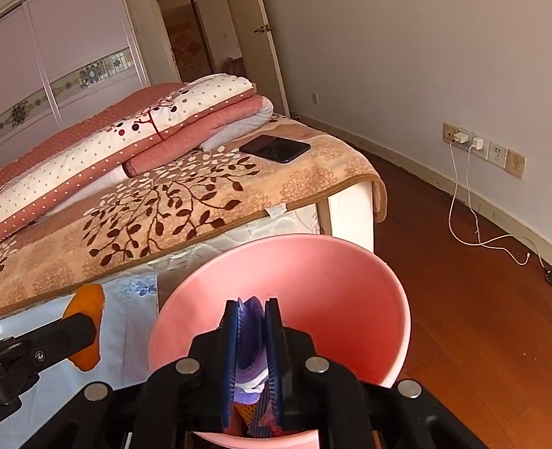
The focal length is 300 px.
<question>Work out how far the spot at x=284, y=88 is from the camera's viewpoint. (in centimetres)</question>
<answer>Approximately 257.4cm</answer>
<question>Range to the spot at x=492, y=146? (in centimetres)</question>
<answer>Approximately 88.6cm</answer>
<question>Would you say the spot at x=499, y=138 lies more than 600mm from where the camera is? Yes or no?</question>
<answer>Yes</answer>
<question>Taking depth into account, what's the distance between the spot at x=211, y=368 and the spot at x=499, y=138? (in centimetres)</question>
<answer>Approximately 121.6cm</answer>
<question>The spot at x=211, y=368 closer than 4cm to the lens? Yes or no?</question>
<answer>No</answer>
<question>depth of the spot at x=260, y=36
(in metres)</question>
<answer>Approximately 2.350m</answer>
